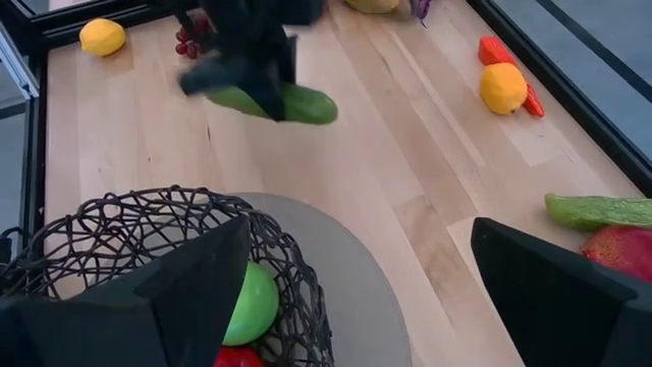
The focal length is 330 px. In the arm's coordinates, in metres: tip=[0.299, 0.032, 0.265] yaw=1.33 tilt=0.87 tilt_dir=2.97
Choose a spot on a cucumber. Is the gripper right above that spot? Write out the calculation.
Cucumber: pixel (585, 213)
Where the gripper would land: (356, 323)
Error right in the picture ≈ 0.255 m
Error up in the picture ≈ 0.104 m
Picture right, in the arm's axes = (cos(yaw), sin(yaw)) = (cos(1.33), sin(1.33)) = (0.238, 0.971)
Picture up, in the arm's axes = (-sin(yaw), cos(yaw)) = (-0.971, 0.238)
Move = error right × picture right + error up × picture up = 0.255 × (0.238, 0.971) + 0.104 × (-0.971, 0.238) = (-0.040, 0.272) m
Target = tip + move = (0.299, 0.032) + (-0.040, 0.272) = (0.259, 0.304) m
Length of the move = √((-0.040)² + 0.272²) = 0.275 m
Lined up (within 0.02 m)? 0.275 ≥ 0.02, so no
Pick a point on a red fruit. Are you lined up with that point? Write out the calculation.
Red fruit: pixel (616, 248)
Where the gripper would land: (356, 323)
Error right in the picture ≈ 0.252 m
Error up in the picture ≈ 0.058 m
Picture right, in the arm's axes = (cos(yaw), sin(yaw)) = (cos(1.33), sin(1.33)) = (0.238, 0.971)
Picture up, in the arm's axes = (-sin(yaw), cos(yaw)) = (-0.971, 0.238)
Move = error right × picture right + error up × picture up = 0.252 × (0.238, 0.971) + 0.058 × (-0.971, 0.238) = (0.004, 0.258) m
Target = tip + move = (0.299, 0.032) + (0.004, 0.258) = (0.303, 0.290) m
Length of the move = √(0.004² + 0.258²) = 0.258 m
Lined up (within 0.02 m)? 0.258 ≥ 0.02, so no
